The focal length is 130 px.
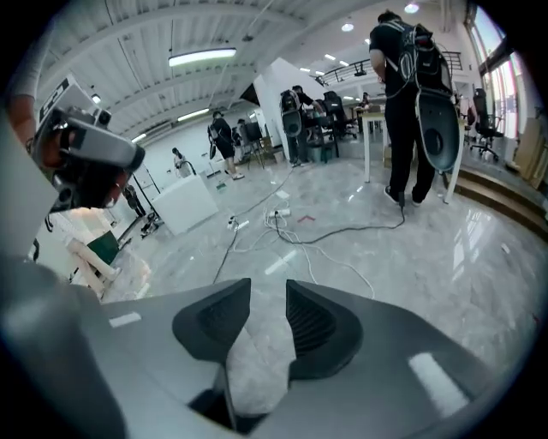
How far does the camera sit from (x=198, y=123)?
4.260 meters

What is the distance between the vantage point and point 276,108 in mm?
2660

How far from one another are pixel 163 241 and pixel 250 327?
6.010 feet

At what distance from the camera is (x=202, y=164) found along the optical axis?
16.582ft

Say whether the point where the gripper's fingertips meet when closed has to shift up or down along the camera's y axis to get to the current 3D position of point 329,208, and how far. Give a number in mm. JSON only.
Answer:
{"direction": "up", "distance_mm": 122}

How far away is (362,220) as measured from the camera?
87.0 cm

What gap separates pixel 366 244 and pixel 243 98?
573.1cm

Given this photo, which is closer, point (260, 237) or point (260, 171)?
point (260, 237)

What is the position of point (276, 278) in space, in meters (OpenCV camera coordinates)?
(0.028, 0.369, 0.725)

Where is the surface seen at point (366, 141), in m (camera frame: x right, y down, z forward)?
(0.987, -0.786, 1.057)

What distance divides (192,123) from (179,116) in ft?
2.835

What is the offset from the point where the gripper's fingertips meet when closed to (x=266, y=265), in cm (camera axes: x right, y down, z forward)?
(-2.5, 27.2, 71.7)

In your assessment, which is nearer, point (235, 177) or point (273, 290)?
point (273, 290)

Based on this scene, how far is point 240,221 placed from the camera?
54.76 inches

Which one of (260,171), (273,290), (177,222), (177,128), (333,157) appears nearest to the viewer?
(273,290)

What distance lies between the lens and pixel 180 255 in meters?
1.182

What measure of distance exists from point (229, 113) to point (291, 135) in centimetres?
437.5

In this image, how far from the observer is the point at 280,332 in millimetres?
475

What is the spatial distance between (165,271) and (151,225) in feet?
5.770

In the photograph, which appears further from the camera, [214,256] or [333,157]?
[333,157]

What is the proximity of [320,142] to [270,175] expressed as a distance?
1.199 meters

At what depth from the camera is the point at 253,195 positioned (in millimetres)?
1933

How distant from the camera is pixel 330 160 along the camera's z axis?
233.9 centimetres

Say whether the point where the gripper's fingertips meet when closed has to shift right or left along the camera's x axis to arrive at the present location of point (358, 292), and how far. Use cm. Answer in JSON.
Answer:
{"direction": "right", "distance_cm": 43.1}

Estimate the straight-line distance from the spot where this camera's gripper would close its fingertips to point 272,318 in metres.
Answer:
0.623

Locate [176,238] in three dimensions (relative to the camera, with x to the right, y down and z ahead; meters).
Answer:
(-1.281, 0.304, 1.508)

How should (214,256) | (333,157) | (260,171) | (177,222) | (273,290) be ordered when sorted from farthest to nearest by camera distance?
(260,171)
(333,157)
(177,222)
(214,256)
(273,290)
